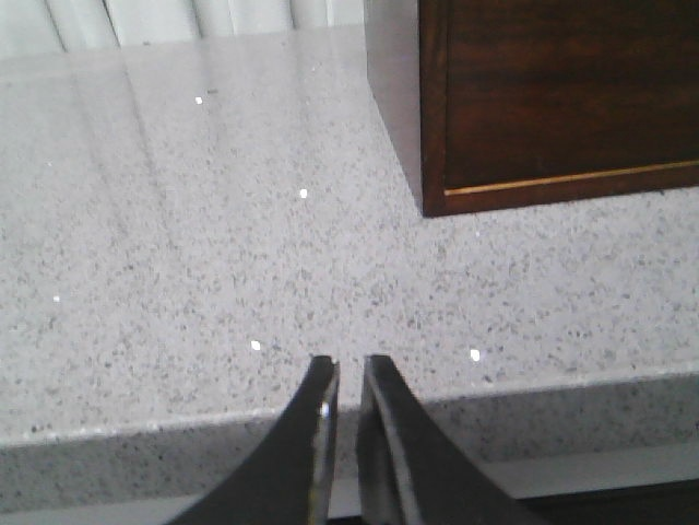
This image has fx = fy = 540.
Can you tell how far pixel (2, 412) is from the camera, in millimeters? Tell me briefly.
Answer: In camera coordinates, pixel (2, 412) has a depth of 203 millimeters.
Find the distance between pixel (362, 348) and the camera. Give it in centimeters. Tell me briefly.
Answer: Pixel (362, 348) lies at roughly 21.2 centimeters from the camera.
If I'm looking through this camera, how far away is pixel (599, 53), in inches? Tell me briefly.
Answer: The camera is separated from pixel (599, 53) by 9.6 inches.
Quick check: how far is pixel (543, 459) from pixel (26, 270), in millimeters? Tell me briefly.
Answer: Between pixel (543, 459) and pixel (26, 270), the distance is 263 millimeters.
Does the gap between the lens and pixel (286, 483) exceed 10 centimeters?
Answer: no
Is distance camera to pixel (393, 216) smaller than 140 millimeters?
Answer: no
